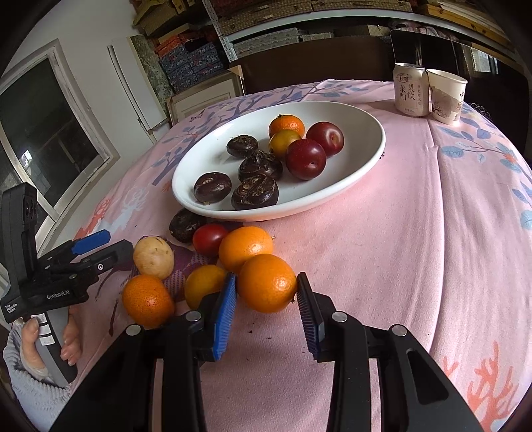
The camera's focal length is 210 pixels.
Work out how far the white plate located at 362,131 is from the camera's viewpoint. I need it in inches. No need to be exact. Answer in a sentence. The white plate located at 362,131 lies at roughly 8in from the camera.
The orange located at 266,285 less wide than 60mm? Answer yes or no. yes
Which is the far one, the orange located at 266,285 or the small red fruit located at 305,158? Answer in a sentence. Of the two, the orange located at 266,285 and the small red fruit located at 305,158, the farther is the small red fruit.
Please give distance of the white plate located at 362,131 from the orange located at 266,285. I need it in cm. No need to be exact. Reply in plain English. Straight-line distance, the white plate located at 362,131 to the orange located at 266,285: 21cm.
